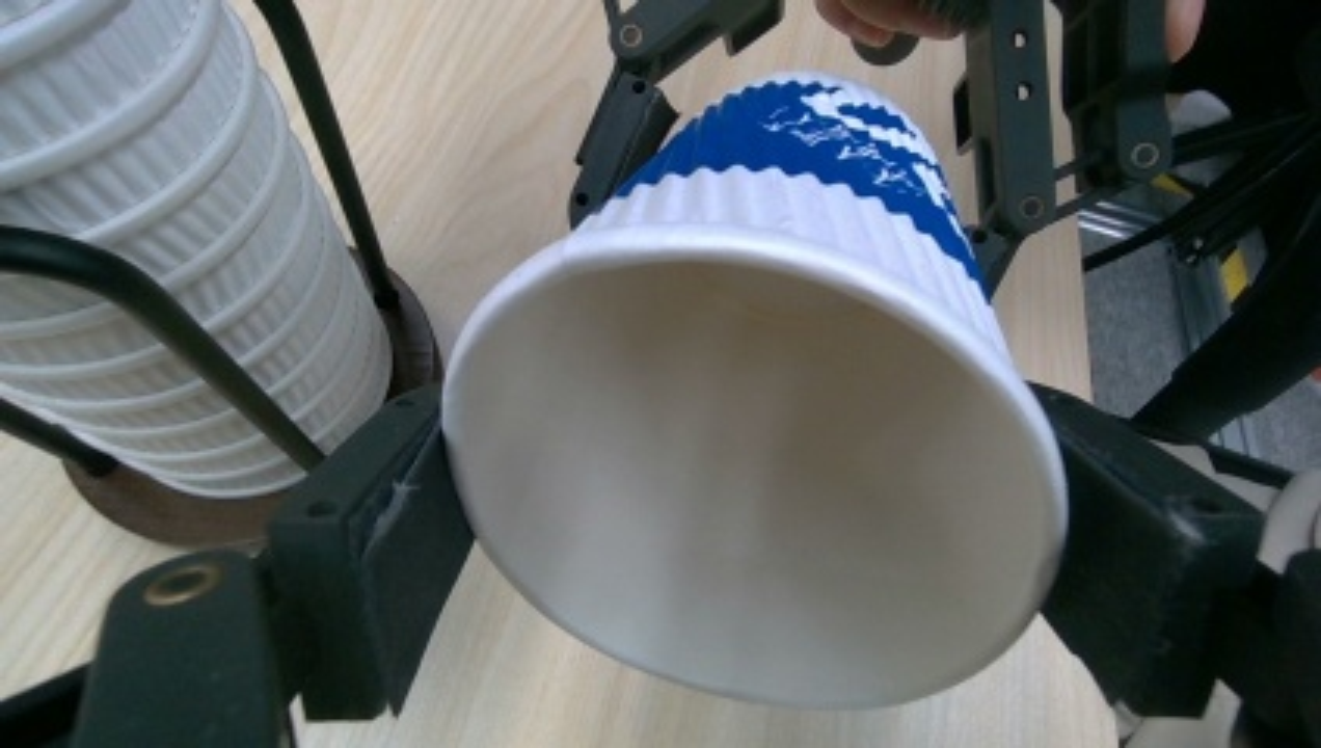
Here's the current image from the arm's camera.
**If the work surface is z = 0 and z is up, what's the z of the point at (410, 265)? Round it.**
0cm.

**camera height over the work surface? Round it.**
21cm.

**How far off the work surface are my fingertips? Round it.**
11cm.

